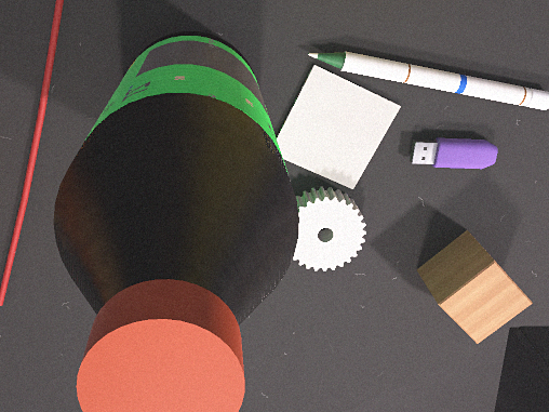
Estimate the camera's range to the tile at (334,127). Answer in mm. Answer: 311 mm or so.
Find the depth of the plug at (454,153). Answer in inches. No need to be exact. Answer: Approximately 12 in.
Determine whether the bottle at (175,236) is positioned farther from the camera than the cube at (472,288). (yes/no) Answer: no
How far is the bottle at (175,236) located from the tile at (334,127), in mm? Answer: It's about 196 mm.
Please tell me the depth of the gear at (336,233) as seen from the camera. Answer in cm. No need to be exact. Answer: Looks like 32 cm.
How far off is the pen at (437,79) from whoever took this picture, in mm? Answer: It's 299 mm away.
